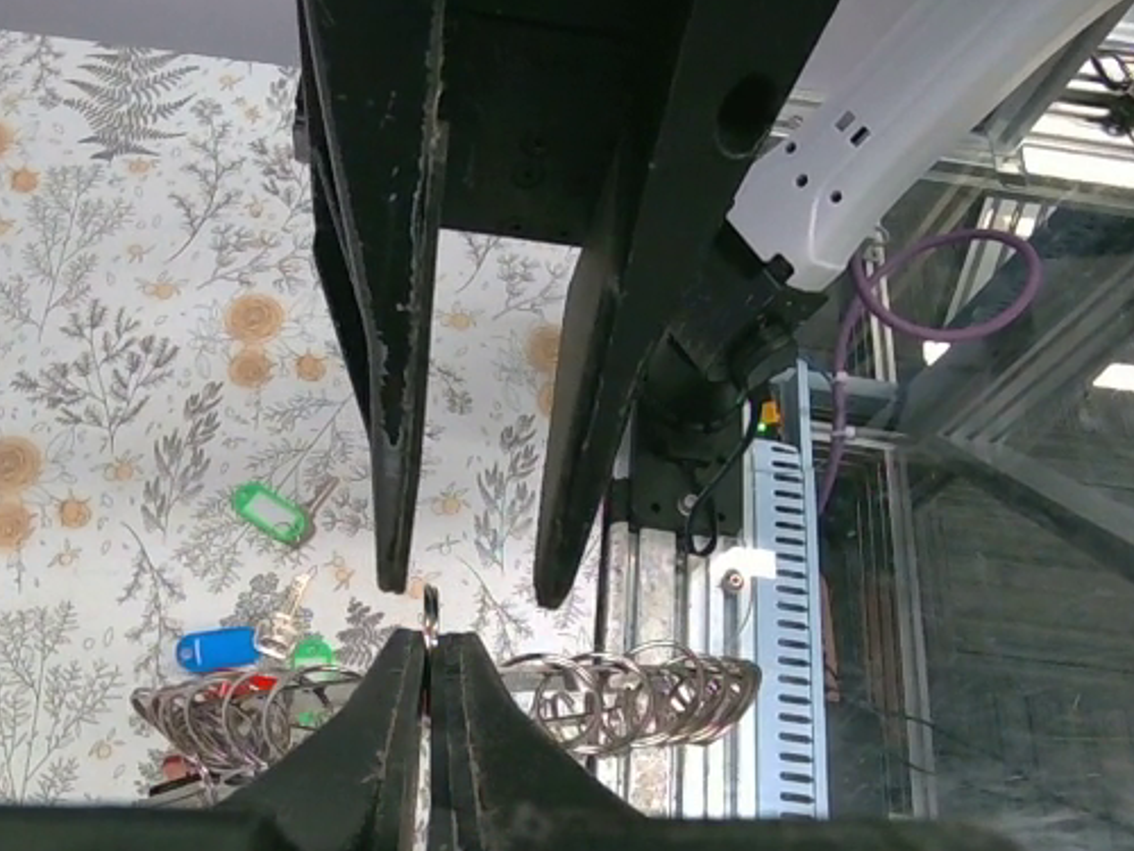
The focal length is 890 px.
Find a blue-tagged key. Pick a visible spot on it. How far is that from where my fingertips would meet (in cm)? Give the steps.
Where the fingertips would meet: at (422, 648), depth: about 14.9 cm
Blue-tagged key: at (221, 650), depth: about 49.1 cm
Ahead = object depth - fingertip depth = 49.1 - 14.9 = 34.2 cm
Right of the fingertips: about -12.1 cm
Down from the fingertips: about 4.4 cm
Distance = sqrt(ahead^2 + right^2 + down^2) = sqrt(34.2^2 + (-12.1)^2 + 4.4^2) = 36.5 cm
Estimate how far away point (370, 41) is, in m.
0.112
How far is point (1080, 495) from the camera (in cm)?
58.5
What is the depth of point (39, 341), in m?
0.576
